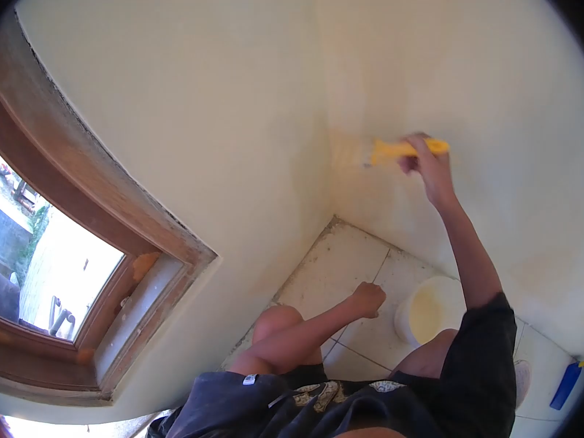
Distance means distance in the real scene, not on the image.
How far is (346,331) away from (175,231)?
61.7 centimetres

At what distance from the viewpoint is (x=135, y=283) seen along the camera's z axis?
12.95 inches

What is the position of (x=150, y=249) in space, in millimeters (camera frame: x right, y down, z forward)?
(-243, 53, 328)

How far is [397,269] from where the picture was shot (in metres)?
0.74

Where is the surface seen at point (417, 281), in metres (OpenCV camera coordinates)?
(0.453, 0.221, 0.694)

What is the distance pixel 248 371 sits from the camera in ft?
0.96

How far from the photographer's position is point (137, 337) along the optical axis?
0.29 m

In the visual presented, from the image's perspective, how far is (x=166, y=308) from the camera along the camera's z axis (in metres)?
0.34

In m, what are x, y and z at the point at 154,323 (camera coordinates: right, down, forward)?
(-0.250, 0.193, 0.321)

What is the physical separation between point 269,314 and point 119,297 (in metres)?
0.30

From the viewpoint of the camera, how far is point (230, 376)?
24.6 centimetres

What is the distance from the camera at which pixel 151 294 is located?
12.73 inches

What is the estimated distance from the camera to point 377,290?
1.442 ft

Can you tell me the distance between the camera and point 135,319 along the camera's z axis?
0.30m

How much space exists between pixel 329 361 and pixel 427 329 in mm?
340
